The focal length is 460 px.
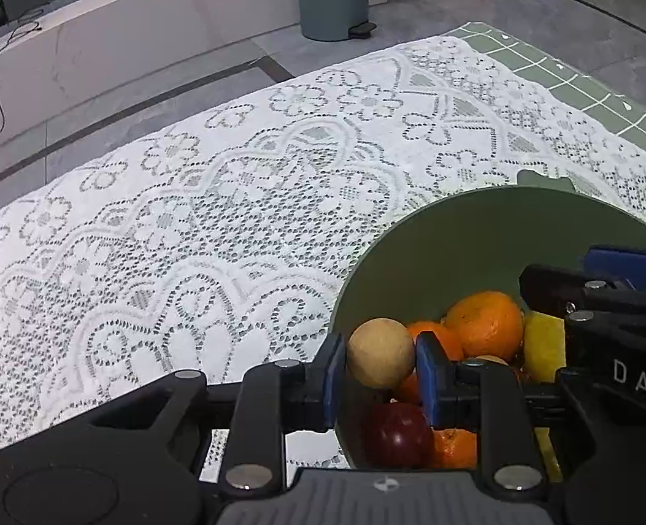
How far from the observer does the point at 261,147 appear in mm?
405

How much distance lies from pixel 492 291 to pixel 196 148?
0.976 ft

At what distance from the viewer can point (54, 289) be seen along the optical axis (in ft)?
1.057

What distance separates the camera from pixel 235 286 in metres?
0.308

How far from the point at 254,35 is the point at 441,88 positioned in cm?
134.7

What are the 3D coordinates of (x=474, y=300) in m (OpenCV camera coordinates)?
(0.082, 0.022, 0.239)

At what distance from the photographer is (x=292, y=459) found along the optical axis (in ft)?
0.758

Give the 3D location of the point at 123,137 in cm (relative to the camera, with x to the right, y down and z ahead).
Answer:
(-59.8, -35.4, 122.7)

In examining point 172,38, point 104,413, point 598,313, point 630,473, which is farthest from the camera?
point 172,38

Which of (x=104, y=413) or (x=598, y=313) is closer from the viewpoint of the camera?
(x=104, y=413)

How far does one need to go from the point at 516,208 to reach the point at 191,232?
236 mm

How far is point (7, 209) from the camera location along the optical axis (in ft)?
1.295

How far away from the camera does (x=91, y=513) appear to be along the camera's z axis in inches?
2.02

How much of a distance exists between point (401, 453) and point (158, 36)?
158.9 centimetres

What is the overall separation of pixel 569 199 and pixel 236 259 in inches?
8.77

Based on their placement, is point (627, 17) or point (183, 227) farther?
point (627, 17)

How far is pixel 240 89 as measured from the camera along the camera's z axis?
4.333 feet

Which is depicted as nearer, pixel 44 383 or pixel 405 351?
pixel 405 351

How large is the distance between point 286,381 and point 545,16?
81.69 inches

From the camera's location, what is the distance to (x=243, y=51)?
149.5 centimetres

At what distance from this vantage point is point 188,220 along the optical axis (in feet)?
1.159

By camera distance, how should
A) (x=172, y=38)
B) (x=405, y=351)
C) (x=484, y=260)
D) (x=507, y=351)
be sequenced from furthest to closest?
(x=172, y=38)
(x=484, y=260)
(x=507, y=351)
(x=405, y=351)

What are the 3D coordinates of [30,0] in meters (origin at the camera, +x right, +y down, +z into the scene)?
(-1.157, -0.945, 1.258)
